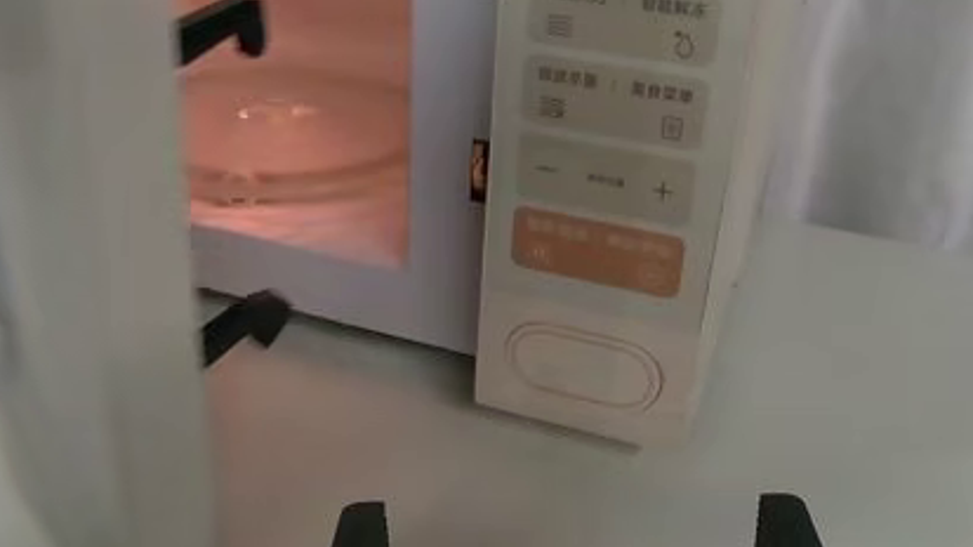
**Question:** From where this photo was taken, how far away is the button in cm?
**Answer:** 33.1 cm.

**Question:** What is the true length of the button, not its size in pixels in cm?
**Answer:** 5.7 cm.

